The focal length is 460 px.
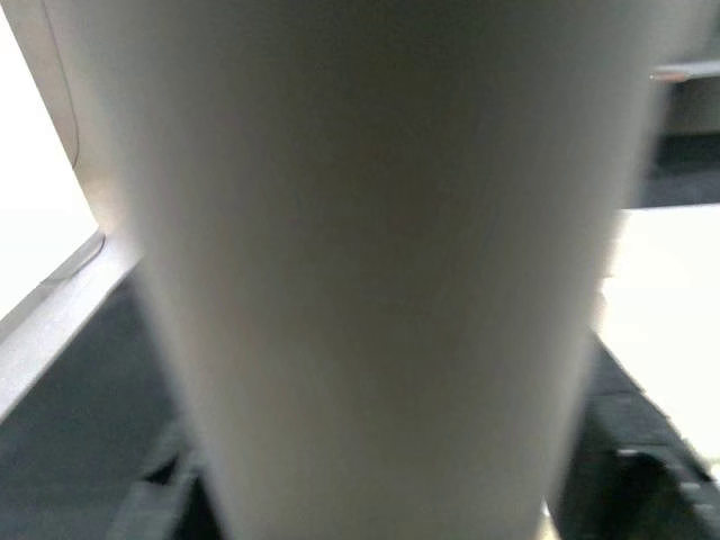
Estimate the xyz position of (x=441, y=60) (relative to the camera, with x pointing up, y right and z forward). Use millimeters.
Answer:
(17, 7, 38)

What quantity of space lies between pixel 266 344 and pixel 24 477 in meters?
0.30

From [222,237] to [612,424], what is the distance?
5.8 cm

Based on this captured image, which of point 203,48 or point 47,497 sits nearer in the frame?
point 203,48

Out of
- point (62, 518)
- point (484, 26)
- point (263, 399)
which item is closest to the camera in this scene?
point (484, 26)

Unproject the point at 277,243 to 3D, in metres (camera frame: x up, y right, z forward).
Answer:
(0.002, -0.009, 0.048)

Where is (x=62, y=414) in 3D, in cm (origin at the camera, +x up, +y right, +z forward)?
(-9.9, -19.9, 30.5)

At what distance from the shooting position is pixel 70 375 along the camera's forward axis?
34.0 cm

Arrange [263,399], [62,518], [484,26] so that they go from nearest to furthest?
[484,26]
[263,399]
[62,518]

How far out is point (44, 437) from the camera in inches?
11.42

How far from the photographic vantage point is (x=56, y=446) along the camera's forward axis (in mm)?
283

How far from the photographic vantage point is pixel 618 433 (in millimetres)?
62

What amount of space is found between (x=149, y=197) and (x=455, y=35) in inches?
1.34

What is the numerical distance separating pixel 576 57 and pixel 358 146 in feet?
0.07

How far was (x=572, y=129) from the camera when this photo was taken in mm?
43

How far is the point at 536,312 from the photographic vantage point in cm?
5.2

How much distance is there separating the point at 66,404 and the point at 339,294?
0.34 metres

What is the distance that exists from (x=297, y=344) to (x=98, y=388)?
0.34 metres

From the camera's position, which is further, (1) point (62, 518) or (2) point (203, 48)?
(1) point (62, 518)

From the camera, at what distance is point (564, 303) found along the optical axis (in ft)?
0.17

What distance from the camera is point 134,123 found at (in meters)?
0.04

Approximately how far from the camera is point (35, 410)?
311 mm

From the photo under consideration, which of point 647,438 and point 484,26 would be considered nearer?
point 484,26
